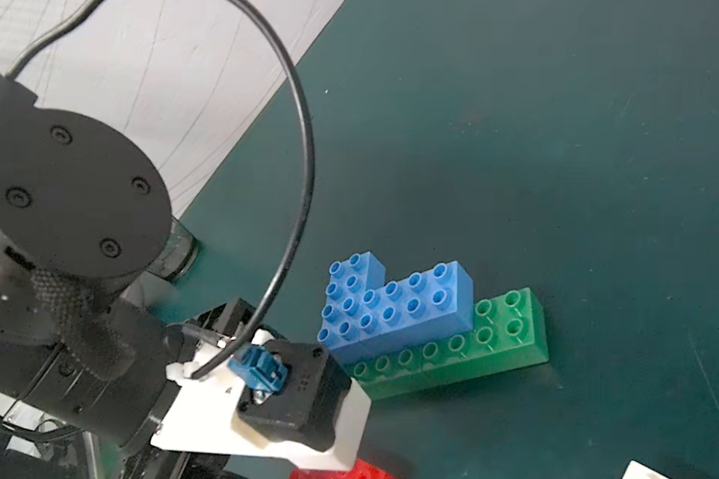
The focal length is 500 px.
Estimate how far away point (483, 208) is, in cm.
34.6
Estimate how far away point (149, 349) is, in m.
0.23
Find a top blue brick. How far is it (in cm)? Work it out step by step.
Pixel: (380, 317)
Edge pixels: (322, 317), (470, 278)
Apparent size = sqrt((470 - 322)**2 + (317 - 278)**2) = 153 px
Physical size ~ 9.2 cm
Distance = focal length * physical size / apparent size = 500 * 9.2 / 153 = 30.1 cm
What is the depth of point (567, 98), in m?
0.35
